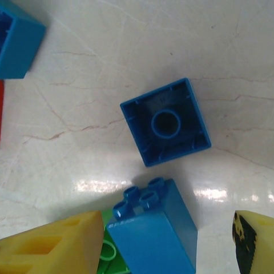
[request] Break down the path from the hand to the blue lego at (152, 229) into its three gripper-frame parts. [inches]
[reply] Left by 0.3 inches, down by 0.4 inches, forward by 0.2 inches.
